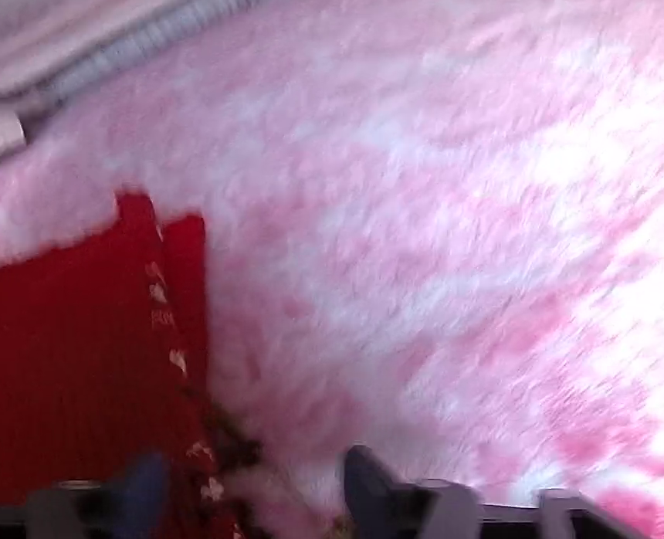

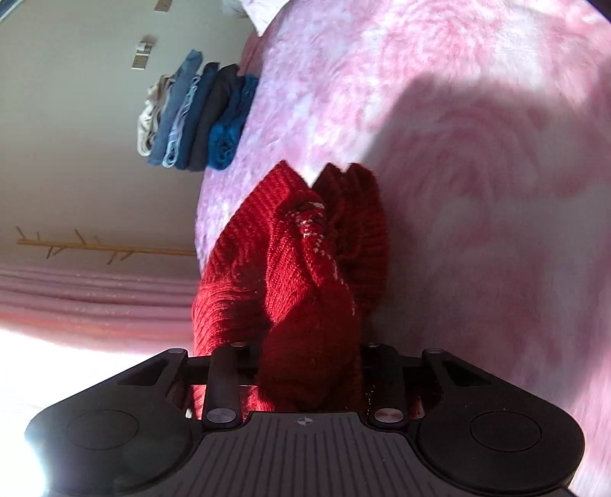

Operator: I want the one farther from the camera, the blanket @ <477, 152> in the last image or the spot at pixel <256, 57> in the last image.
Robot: the spot at pixel <256, 57> in the last image
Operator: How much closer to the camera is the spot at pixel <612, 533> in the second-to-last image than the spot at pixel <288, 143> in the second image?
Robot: 28.5 cm
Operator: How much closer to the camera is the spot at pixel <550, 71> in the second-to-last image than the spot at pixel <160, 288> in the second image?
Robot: 100.3 cm
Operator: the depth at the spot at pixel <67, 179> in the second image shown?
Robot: about 123.6 cm
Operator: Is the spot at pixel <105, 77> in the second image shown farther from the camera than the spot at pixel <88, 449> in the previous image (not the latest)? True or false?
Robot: true
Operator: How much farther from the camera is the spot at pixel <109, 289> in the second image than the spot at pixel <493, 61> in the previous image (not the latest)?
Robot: 81.5 cm
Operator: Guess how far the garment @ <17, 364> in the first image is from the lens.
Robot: about 23.3 cm
